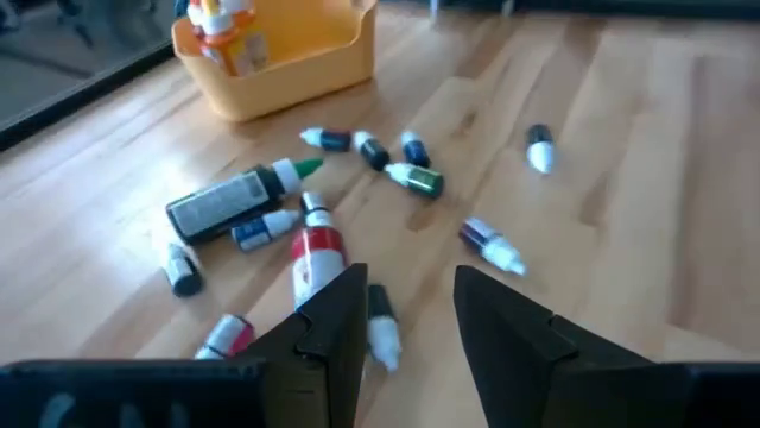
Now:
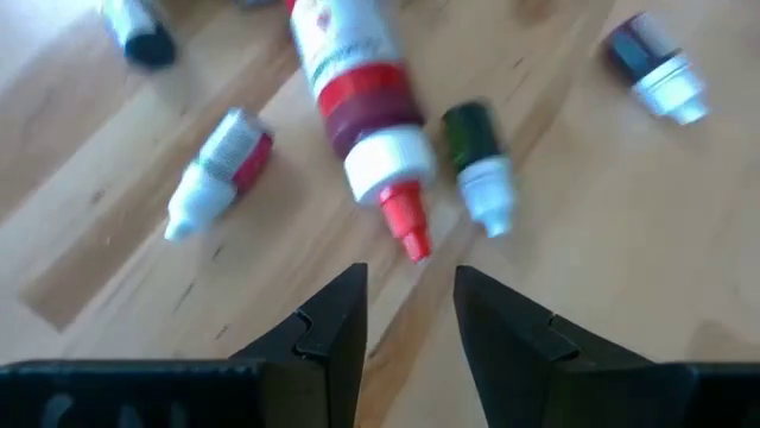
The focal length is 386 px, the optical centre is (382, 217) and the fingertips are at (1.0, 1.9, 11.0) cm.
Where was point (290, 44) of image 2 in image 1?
[271, 268]
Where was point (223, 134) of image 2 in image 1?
[221, 328]
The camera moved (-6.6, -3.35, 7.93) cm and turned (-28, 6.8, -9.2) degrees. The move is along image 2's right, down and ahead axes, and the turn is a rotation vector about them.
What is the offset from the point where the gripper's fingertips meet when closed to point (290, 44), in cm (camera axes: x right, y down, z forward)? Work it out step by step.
Match in image 1: (271, 268)
Lens distortion: small
With the camera's turn undone = (271, 268) rotated by (28, -6.8, 9.2) degrees = (217, 46)
Parallax in x = 217 - 290 = -73 px
Pixels from centre = 217 - 382 = -165 px
Depth = (focal length × move right - pixels from centre × move ahead) / parallax = (386 × (-6.6) - (-165) × 7.93) / (-73) = (-2547.6 - (-1308.45)) / (-73) = -1239.15 / (-73) = 17.0 cm
Right of the camera = (x - centre x) × depth / focal length = (290 - 382) × 17.0 / 386 = -4.1 cm
Down from the camera = (y - centre y) × depth / focal length = (44 - 217) × 17.0 / 386 = -7.6 cm
From the fingertips = (right, down, depth) - fingertips = (-4.1, -7.6, 17.0) - (1.0, 1.9, 11.0) = (-5.1, -9.5, 6.0) cm
Between the fingers? no
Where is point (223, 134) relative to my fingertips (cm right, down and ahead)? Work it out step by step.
Match in image 1: (221, 328)
Lens distortion: small
With the camera's turn undone = (221, 328) rotated by (28, -6.8, 9.2) degrees = (163, 104)
Parallax in x = 163 - 223 = -60 px
Pixels from centre = 163 - 382 = -219 px
Depth = (focal length × move right - pixels from centre × move ahead) / parallax = (386 × (-6.6) - (-219) × 7.93) / (-60) = (-2547.6 - (-1736.67)) / (-60) = -810.93 / (-60) = 13.5 cm
Right of the camera = (x - centre x) × depth / focal length = (223 - 382) × 13.5 / 386 = -5.6 cm
Down from the camera = (y - centre y) × depth / focal length = (134 - 217) × 13.5 / 386 = -2.9 cm
From the fingertips = (right, down, depth) - fingertips = (-5.6, -2.9, 13.5) - (1.0, 1.9, 11.0) = (-6.6, -4.8, 2.5) cm
Between the fingers? no
